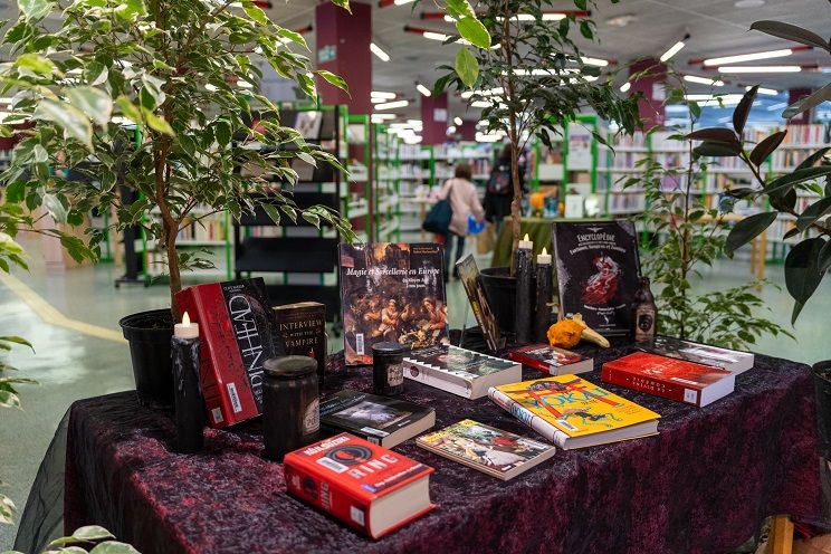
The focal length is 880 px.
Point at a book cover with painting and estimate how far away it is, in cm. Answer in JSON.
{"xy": [391, 297], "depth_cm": 159.0}
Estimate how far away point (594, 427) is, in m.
1.24
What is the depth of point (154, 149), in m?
1.33
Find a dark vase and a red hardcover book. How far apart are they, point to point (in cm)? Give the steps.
Dark vase: pixel (151, 355), depth ≈ 133.4 cm
Red hardcover book: pixel (360, 483), depth ≈ 102.2 cm
Offset in the image plane ≈ 35.7 cm
Depth offset = 133.4 − 102.2 = 31.2 cm
Total distance = √(offset in the image plane² + depth offset²) = √(35.7² + 31.2²) = 47.4 cm
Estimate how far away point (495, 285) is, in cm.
182.9
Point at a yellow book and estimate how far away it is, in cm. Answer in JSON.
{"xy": [575, 411], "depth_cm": 129.4}
